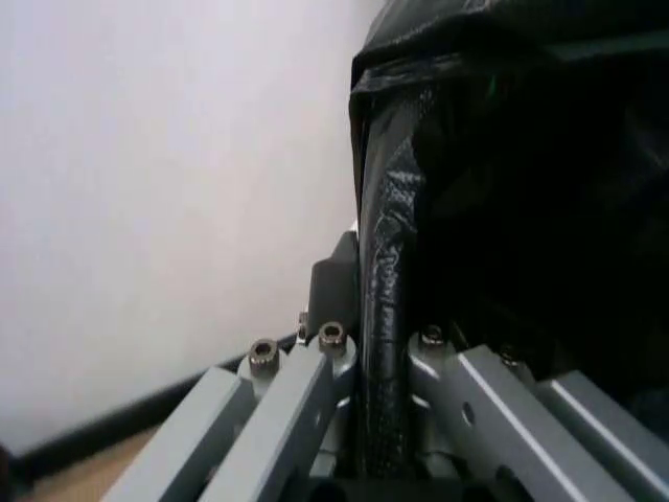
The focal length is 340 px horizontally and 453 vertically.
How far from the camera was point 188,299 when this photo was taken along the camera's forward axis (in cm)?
45.4

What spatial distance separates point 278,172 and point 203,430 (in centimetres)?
35.6

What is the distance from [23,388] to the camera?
0.440 meters

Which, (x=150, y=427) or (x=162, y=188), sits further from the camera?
(x=150, y=427)

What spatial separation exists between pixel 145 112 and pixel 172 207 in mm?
85

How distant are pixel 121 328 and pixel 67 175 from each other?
6.67 inches

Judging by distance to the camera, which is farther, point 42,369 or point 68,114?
point 42,369

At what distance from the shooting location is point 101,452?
49.2cm

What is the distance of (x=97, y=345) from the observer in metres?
0.444

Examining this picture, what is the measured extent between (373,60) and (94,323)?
461 mm

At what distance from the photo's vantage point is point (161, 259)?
1.364ft

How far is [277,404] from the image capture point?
7.2 centimetres

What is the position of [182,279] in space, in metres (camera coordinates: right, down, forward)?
(-0.192, 0.024, 0.437)

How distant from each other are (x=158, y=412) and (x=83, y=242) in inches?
9.47

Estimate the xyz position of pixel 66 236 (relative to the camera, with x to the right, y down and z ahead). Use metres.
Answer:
(-0.291, -0.015, 0.369)

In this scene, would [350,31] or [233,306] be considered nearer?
[350,31]

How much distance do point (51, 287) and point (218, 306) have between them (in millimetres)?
190

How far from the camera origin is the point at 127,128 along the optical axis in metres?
0.337

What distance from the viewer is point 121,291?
0.418 m

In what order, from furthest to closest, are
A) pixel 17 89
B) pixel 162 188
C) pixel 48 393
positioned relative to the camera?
1. pixel 48 393
2. pixel 162 188
3. pixel 17 89

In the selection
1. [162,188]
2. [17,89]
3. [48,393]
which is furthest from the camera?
[48,393]

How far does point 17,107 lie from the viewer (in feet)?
0.999

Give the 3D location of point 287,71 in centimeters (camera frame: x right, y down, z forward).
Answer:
(-4.5, -14.6, 35.8)
